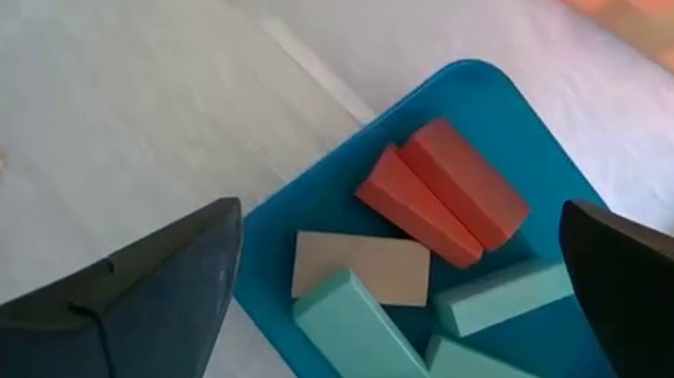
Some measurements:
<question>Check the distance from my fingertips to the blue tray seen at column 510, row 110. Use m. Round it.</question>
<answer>approximately 0.10 meters</answer>
